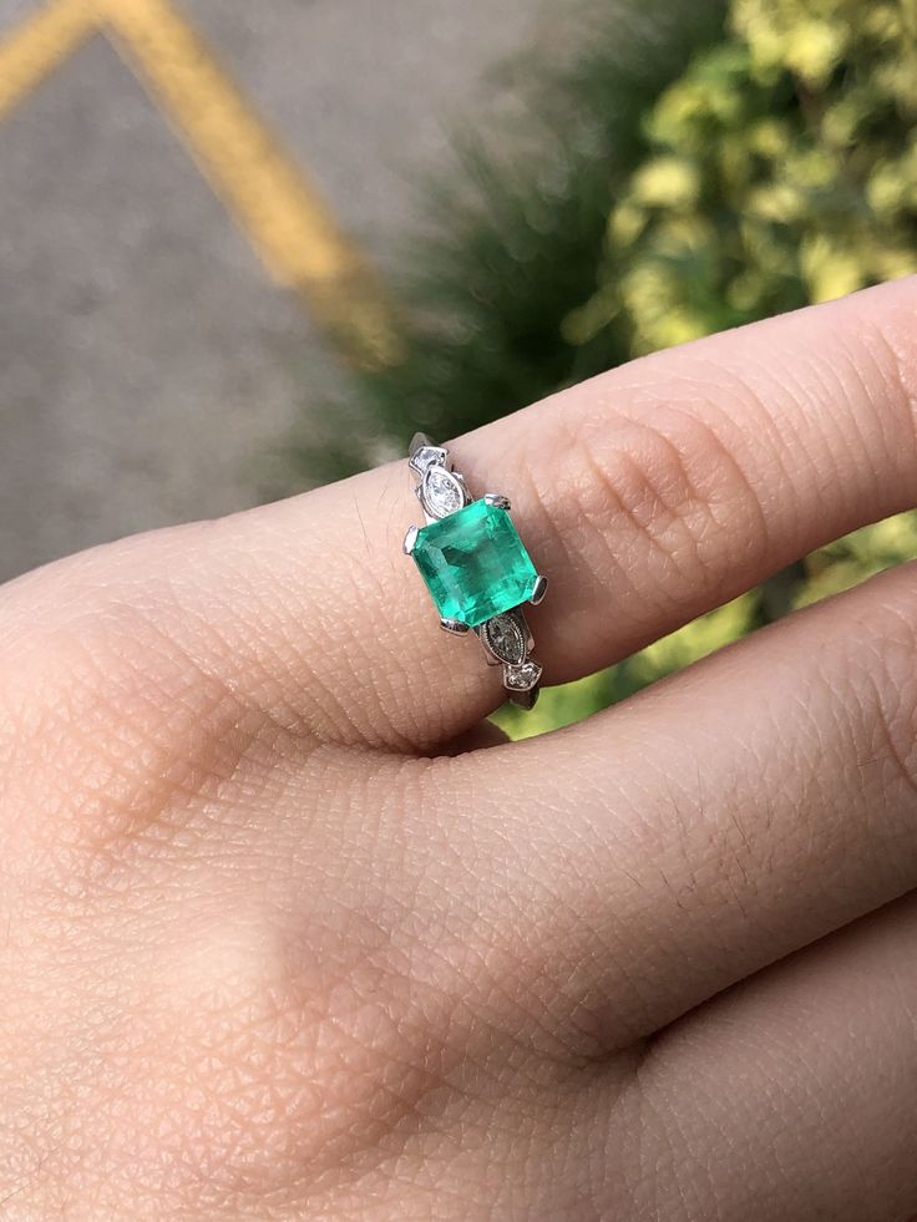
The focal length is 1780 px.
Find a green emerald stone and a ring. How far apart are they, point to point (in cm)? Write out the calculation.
Green emerald stone: pixel (474, 563), depth ≈ 10.6 cm
Ring: pixel (476, 567), depth ≈ 10.6 cm
Difference in the image plane ≈ 0.0 cm
Depth difference = 10.6 - 10.6 = 0.0 cm
Total distance = √(difference in the image plane² + depth difference²) = √(0.0² + 0.0²) = 0.0 cm
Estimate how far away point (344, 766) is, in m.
0.109
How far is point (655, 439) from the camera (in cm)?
11.2
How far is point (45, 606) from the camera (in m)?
0.114
